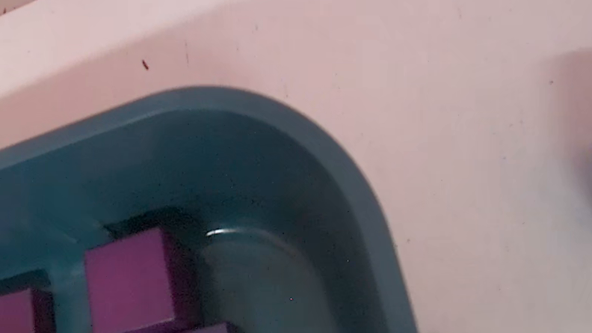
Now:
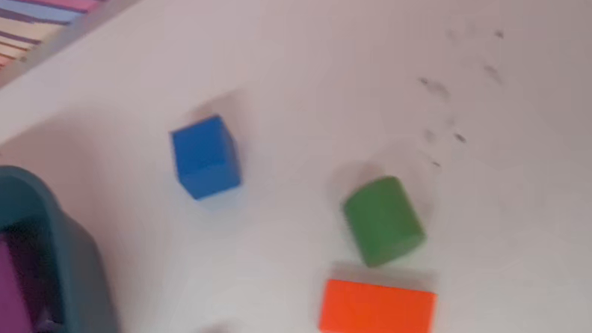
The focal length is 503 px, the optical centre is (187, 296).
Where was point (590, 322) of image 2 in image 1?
out of view
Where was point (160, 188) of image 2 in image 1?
[510, 193]
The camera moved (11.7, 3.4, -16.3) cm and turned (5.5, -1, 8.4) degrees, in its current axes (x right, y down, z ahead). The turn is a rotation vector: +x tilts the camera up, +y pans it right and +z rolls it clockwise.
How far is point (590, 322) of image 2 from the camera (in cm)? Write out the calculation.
In image 1: out of view, so can't triangulate
Depth ≈ 22.2 cm
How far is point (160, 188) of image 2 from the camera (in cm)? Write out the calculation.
In image 1: (510, 193)
Lens distortion: small, but non-square pixels can throw off triangulation
Depth ≈ 32.0 cm
